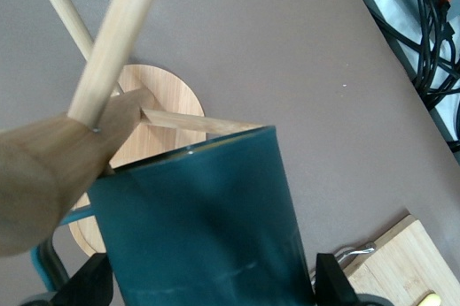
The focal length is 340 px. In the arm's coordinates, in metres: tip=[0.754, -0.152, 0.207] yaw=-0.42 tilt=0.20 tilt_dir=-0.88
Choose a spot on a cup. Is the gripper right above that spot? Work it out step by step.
Cup: at (202, 237)
Spot straight below the gripper: (214, 273)
Offset right in the picture ≈ -0.008 m
Offset up in the picture ≈ 0.040 m
Picture right, in the arm's axes = (cos(yaw), sin(yaw)) = (cos(-0.42), sin(-0.42)) = (0.913, -0.408)
Picture up, in the arm's axes = (-sin(yaw), cos(yaw)) = (0.408, 0.913)
Move = offset right × picture right + offset up × picture up = -0.008 × (0.913, -0.408) + 0.040 × (0.408, 0.913) = (0.009, 0.040) m
Goal = tip + move = (0.754, -0.152) + (0.009, 0.040) = (0.763, -0.112) m
Length of the move = √(0.009² + 0.040²) = 0.041 m
Lined up (within 0.02 m)? 0.041 ≥ 0.02, so no
